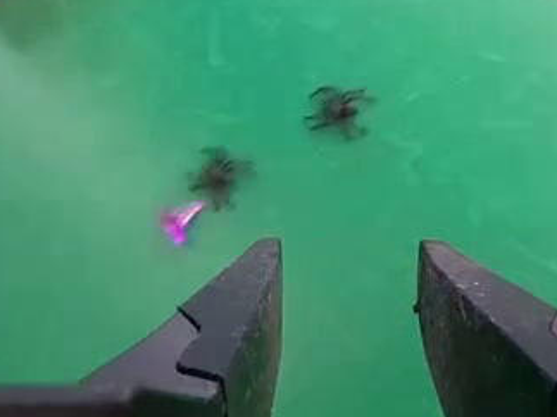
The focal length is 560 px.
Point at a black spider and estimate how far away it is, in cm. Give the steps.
Location: (214, 180)
Edges: (209, 199), (231, 156)
Size in pixels = √((231 − 209)² + (199 − 156)²) = 48 px
Real size ≈ 2.4 cm
Depth = focal length × real size ÷ size in pixels = 560 × 2.4 ÷ 48 = 28.0 cm
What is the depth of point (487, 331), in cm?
7.4
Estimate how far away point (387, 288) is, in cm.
25.0
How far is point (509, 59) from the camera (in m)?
0.28
